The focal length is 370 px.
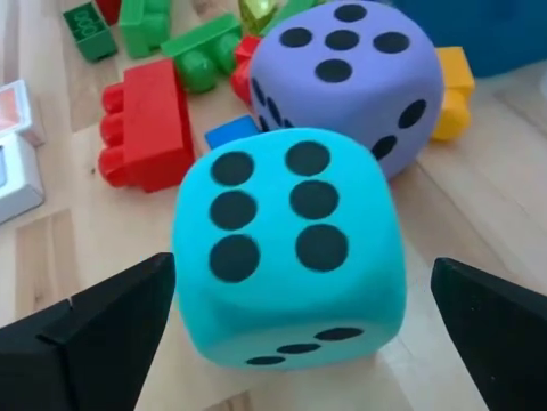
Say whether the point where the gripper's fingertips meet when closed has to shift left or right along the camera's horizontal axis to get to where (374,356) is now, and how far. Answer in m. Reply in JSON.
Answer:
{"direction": "right", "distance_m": 0.038}

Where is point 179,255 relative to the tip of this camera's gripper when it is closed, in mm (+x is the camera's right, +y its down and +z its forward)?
(-38, -4, 3)

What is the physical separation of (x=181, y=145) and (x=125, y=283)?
15.3cm

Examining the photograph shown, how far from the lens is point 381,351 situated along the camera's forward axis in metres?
0.175

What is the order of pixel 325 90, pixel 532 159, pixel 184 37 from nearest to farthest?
pixel 325 90 → pixel 532 159 → pixel 184 37

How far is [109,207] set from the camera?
244 millimetres

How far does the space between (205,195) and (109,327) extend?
0.054m

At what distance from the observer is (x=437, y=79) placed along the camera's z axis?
0.177m

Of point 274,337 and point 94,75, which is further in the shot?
point 94,75

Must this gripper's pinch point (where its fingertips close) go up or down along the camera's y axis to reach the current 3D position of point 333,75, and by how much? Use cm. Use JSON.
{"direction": "up", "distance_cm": 7.8}

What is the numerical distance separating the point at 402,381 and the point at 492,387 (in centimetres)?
9.4

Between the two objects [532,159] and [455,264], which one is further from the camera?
[532,159]

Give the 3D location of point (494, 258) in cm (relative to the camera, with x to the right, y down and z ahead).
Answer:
(11.5, 2.8, 19.3)

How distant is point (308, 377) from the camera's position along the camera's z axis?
0.568 feet

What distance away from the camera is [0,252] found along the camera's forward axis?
0.235 meters

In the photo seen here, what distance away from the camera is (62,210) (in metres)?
0.248

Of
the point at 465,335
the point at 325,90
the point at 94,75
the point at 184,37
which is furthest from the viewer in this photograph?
the point at 94,75

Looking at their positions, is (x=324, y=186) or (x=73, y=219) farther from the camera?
(x=73, y=219)

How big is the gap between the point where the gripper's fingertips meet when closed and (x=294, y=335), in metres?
0.020

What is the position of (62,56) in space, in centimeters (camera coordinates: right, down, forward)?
(-20.4, -14.3, 35.3)

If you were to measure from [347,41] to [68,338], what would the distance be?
173 mm

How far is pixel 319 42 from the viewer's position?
18.3 cm

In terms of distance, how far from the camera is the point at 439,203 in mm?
215

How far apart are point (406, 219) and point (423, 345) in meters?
0.069

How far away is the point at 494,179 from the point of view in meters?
0.219

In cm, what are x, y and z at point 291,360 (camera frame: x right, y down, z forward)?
(0.7, 6.1, 14.5)

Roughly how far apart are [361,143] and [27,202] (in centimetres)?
22.1
